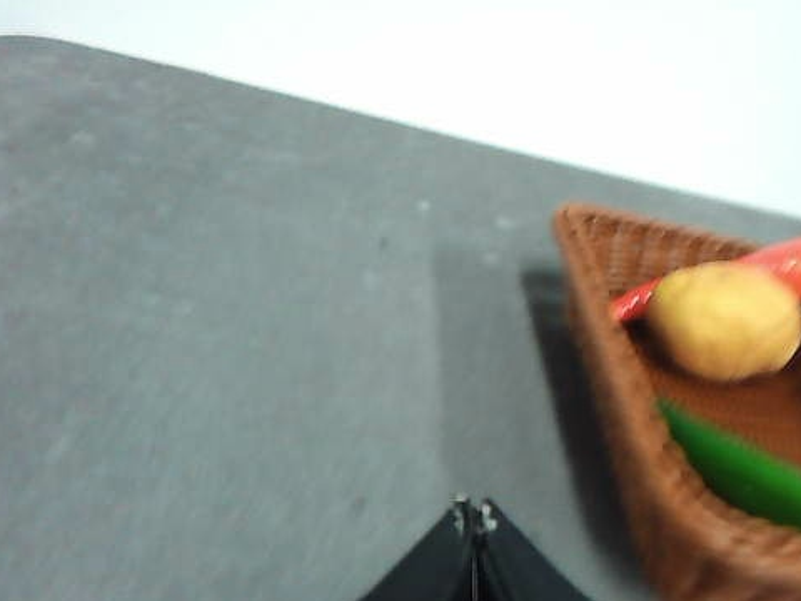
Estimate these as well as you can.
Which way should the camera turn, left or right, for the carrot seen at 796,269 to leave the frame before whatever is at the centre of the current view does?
left

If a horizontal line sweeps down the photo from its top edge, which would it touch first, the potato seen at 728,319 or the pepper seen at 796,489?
the potato

